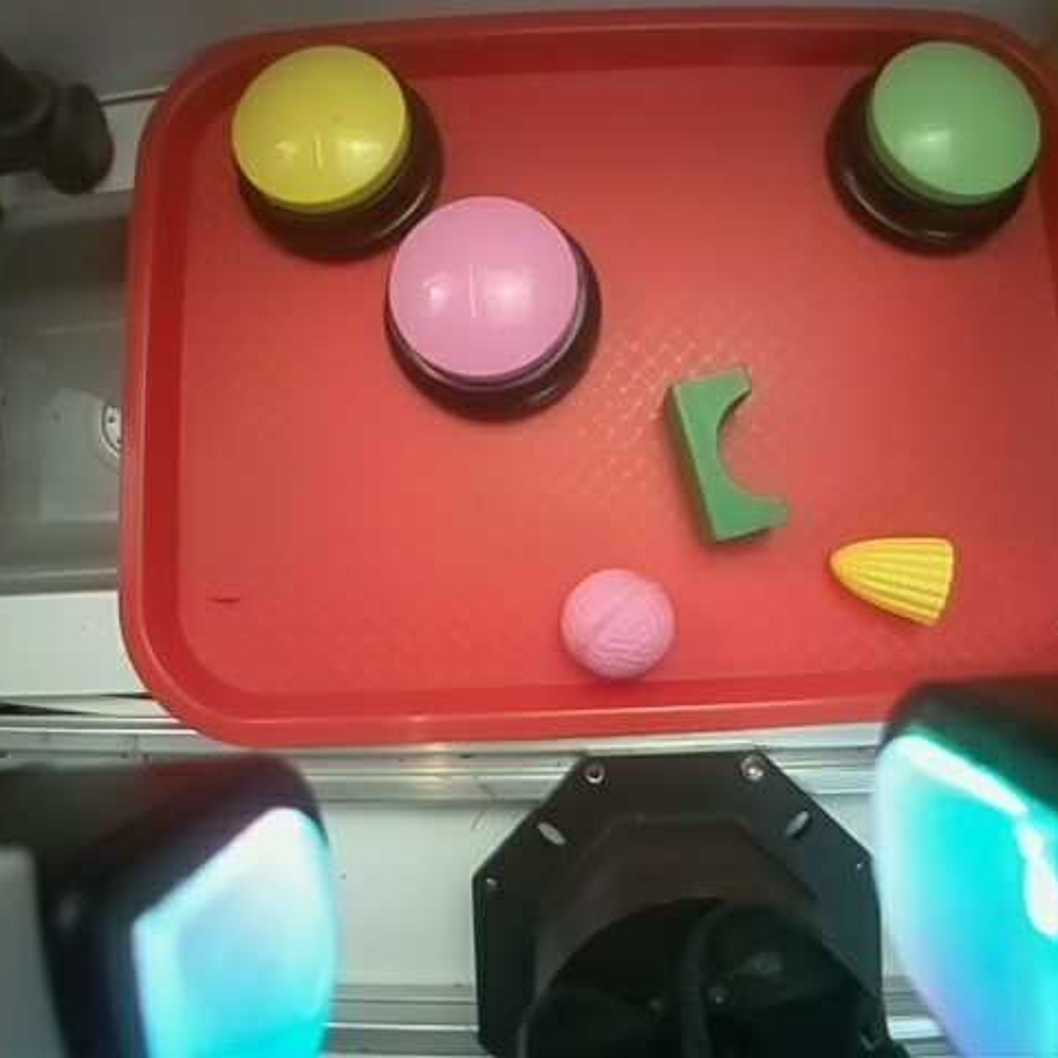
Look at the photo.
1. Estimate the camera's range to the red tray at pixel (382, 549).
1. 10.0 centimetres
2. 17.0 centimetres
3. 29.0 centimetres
3.
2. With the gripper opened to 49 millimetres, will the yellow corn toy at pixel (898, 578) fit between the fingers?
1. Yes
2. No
1.
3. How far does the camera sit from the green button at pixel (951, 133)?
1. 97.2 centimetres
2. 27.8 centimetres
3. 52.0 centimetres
2.
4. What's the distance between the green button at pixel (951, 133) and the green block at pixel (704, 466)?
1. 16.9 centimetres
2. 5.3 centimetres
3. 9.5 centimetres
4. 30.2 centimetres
1.
